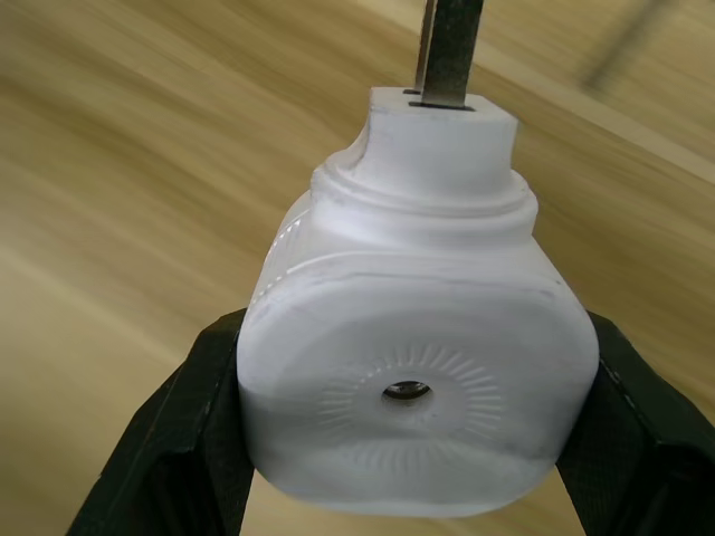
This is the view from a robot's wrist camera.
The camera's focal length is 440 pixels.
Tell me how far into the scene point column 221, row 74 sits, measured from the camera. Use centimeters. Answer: Point column 221, row 74 sits about 15.2 centimeters away.
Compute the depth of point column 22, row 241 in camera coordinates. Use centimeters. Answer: 15.1 centimeters.
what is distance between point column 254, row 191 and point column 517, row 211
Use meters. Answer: My estimate is 0.102 meters.
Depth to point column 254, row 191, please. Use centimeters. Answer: Roughly 14.7 centimeters from the viewpoint.
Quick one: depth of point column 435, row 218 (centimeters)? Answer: Around 6.2 centimeters.
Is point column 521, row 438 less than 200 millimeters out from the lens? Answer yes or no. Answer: Yes.
